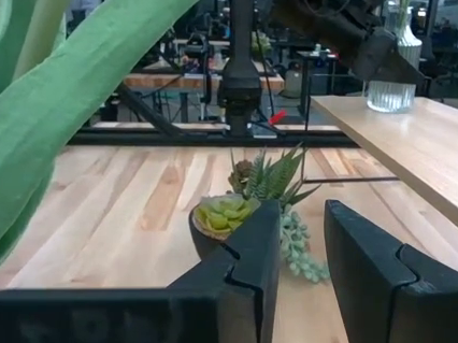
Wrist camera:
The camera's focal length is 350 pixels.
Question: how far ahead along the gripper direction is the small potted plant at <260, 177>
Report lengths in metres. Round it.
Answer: 0.24 m

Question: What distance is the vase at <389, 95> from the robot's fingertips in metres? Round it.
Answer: 0.38 m

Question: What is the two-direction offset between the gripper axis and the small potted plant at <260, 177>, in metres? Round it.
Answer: 0.03 m left, 0.09 m down

